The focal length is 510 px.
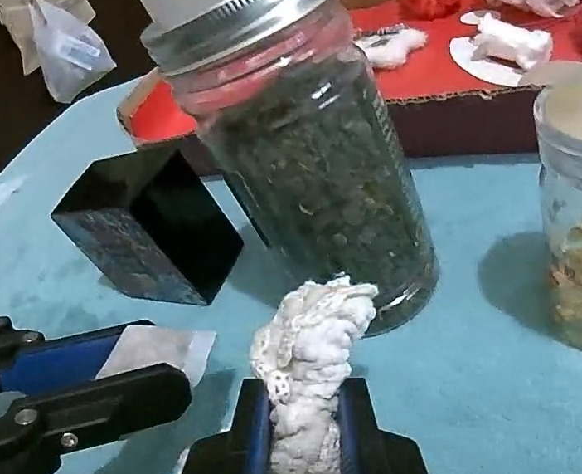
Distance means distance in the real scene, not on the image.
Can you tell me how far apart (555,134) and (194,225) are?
16.3 centimetres

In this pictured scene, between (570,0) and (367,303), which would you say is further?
(570,0)

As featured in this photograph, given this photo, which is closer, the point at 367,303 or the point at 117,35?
the point at 367,303

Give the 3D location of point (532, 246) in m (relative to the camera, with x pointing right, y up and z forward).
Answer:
(0.093, -0.003, 0.183)

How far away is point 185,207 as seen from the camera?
225mm

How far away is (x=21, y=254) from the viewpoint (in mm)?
389

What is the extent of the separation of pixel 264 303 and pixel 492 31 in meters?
0.21

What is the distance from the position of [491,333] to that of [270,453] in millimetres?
93

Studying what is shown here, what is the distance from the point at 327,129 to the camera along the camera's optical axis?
0.14m

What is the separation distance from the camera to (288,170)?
143 mm

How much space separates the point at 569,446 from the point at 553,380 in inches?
0.92

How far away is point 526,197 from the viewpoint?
0.663 feet

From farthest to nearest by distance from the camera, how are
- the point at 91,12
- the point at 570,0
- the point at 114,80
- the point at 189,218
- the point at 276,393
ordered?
the point at 114,80
the point at 91,12
the point at 570,0
the point at 189,218
the point at 276,393

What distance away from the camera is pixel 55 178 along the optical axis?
19.35 inches

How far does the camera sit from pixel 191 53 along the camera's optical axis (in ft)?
0.40

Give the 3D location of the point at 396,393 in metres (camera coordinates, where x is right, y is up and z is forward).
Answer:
(0.036, -0.052, 0.164)

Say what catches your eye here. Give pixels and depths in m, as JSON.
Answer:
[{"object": "cream knitted scrunchie", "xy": [310, 392], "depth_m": 0.114}]

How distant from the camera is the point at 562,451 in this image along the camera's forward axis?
12.3cm
